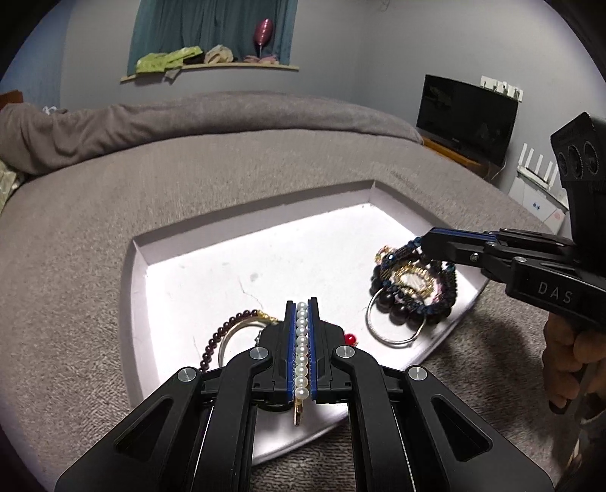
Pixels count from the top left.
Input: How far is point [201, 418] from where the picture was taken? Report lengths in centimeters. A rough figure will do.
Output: 6 centimeters from the camera.
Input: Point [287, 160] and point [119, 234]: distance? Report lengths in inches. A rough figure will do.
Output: 13 inches or so.
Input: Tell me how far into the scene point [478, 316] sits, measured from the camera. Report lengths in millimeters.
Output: Around 172 millimeters.
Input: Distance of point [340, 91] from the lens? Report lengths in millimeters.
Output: That's 2052 millimeters.
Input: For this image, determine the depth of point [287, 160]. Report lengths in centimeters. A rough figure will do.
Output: I'd say 44 centimeters.
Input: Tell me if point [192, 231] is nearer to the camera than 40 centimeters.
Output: Yep.
